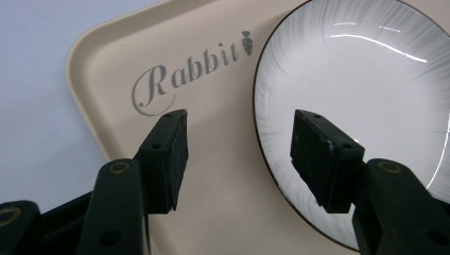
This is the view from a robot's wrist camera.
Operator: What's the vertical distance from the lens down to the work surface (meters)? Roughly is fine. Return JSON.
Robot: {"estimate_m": 0.16}
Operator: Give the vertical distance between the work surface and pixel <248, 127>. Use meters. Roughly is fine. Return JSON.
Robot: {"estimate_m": 0.00}
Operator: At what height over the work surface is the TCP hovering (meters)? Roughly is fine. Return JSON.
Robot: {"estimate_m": 0.05}
